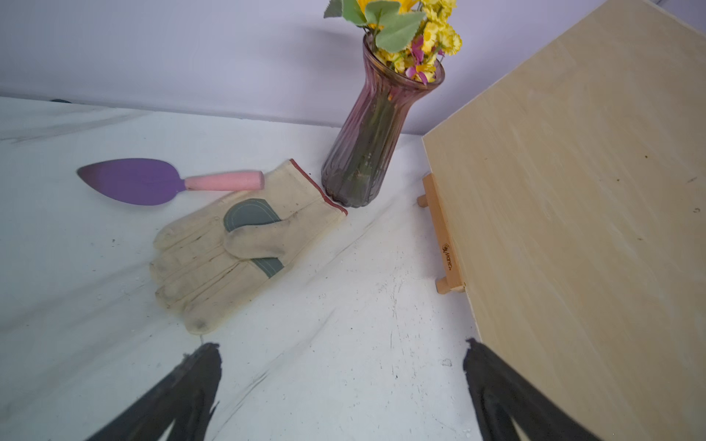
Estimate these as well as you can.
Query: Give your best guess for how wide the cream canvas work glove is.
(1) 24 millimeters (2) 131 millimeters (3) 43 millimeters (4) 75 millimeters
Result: (2) 131 millimeters
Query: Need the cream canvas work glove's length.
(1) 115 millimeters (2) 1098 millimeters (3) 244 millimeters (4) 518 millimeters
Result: (3) 244 millimeters
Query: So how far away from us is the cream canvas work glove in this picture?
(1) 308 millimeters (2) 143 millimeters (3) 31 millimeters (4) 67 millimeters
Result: (1) 308 millimeters
